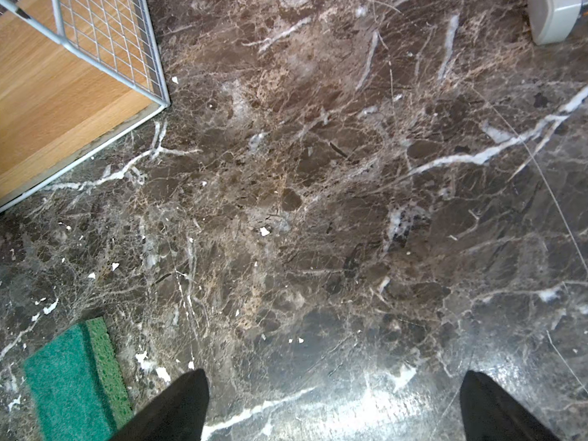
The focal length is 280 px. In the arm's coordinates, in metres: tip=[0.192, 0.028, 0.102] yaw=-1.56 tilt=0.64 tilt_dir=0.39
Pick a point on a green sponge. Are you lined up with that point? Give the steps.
Green sponge: pixel (74, 379)
Spot straight below the gripper: (372, 325)
Error right in the image ≈ -0.241 m
Error up in the image ≈ -0.050 m
Image right, in the arm's axes = (cos(yaw), sin(yaw)) = (cos(-1.56), sin(-1.56)) = (0.011, -1.000)
Image up, in the arm's axes = (-sin(yaw), cos(yaw)) = (1.000, 0.011)
Move = error right × image right + error up × image up = -0.241 × (0.011, -1.000) + (-0.050) × (1.000, 0.011) = (-0.053, 0.240) m
Goal = tip + move = (0.192, 0.028) + (-0.053, 0.240) = (0.139, 0.268) m
Length of the move = √((-0.053)² + 0.240²) = 0.246 m
Lined up (within 0.02 m)? 0.246 ≥ 0.02, so no
